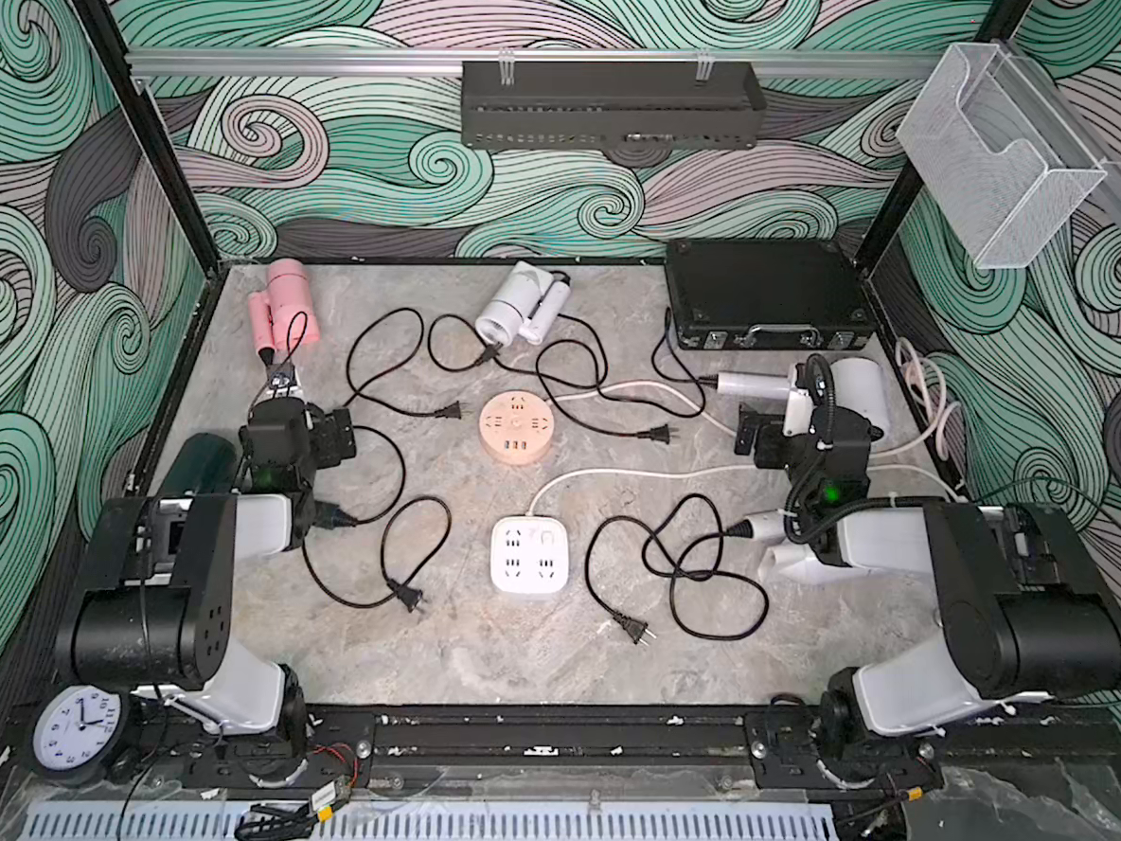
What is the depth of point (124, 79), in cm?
97.2
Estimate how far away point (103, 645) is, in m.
0.45
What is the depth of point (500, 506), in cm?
93.9
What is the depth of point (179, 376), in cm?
113.4
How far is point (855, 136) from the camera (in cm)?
109.0
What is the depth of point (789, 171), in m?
1.14
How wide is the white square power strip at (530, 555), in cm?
10.1
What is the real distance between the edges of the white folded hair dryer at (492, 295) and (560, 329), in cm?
12.2
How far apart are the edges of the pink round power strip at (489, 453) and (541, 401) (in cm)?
10.9
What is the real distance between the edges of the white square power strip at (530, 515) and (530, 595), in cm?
9.6
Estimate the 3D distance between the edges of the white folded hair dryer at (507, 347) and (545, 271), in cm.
15.7
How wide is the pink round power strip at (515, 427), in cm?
10.7
